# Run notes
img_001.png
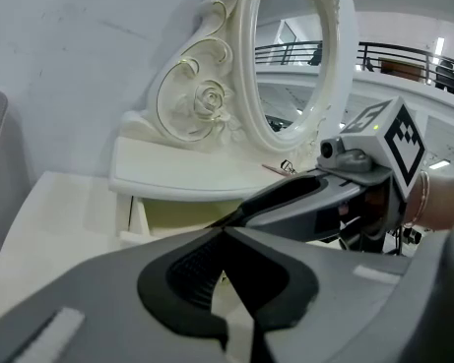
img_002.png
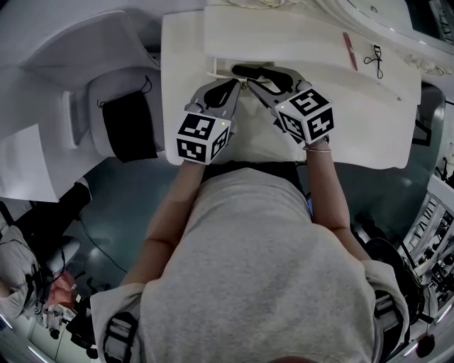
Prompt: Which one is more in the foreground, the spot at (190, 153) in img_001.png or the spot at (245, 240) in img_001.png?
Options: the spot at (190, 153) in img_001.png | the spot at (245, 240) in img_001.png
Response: the spot at (245, 240) in img_001.png

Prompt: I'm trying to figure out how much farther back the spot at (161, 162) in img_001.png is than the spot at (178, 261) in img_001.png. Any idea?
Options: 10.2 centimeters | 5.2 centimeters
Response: 10.2 centimeters

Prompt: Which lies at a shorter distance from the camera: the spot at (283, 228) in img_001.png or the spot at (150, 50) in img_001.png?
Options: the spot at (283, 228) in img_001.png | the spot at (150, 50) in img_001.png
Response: the spot at (283, 228) in img_001.png

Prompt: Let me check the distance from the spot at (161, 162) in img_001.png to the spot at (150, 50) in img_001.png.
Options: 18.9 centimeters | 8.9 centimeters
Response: 18.9 centimeters

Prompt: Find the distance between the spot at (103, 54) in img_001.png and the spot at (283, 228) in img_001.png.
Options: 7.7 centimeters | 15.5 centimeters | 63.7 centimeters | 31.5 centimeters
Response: 31.5 centimeters

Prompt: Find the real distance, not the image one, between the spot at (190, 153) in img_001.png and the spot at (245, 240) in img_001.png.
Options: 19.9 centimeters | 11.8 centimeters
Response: 19.9 centimeters

